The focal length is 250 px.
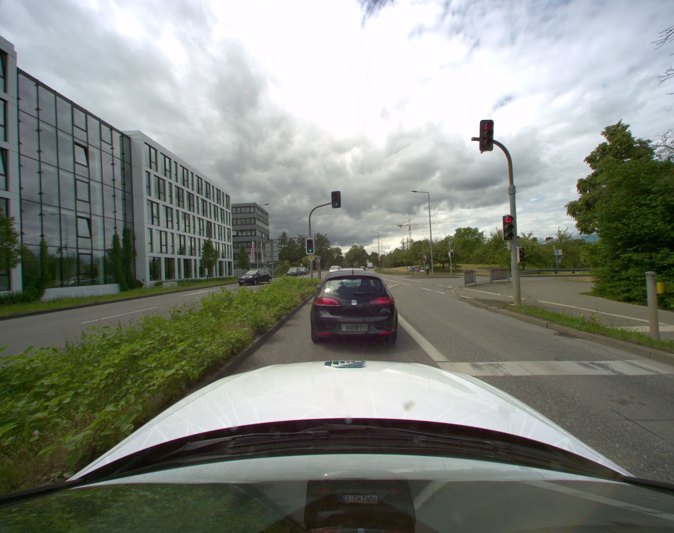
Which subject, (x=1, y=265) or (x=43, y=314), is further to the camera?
(x=1, y=265)

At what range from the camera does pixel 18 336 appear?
6.19m

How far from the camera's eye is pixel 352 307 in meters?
4.63

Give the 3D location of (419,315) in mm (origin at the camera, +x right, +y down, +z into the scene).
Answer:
(2411, 1535, 7814)

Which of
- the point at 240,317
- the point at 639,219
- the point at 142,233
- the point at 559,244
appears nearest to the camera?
the point at 240,317

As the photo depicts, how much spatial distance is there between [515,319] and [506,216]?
11.5ft

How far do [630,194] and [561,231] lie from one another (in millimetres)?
50076

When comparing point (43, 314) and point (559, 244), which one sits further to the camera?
point (559, 244)

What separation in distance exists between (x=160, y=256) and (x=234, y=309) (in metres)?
33.9

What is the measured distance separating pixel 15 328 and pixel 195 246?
37.2 meters

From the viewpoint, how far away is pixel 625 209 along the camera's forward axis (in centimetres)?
932

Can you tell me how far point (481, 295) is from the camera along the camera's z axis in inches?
468

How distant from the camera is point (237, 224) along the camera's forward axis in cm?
7308

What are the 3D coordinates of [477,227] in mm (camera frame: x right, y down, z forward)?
(33373, -9182, 62127)

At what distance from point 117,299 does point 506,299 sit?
18.1 metres

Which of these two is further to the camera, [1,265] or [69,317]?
[1,265]

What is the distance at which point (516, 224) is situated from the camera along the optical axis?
8459 millimetres

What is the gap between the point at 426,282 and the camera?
22.2 metres

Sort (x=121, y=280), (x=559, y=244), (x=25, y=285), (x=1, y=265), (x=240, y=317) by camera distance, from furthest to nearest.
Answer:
1. (x=559, y=244)
2. (x=121, y=280)
3. (x=25, y=285)
4. (x=1, y=265)
5. (x=240, y=317)

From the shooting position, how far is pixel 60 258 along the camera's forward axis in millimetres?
26394

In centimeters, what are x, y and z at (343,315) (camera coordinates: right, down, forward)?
(4, 91, 462)

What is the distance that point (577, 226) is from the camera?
18.8 meters

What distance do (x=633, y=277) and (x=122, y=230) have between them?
4295cm
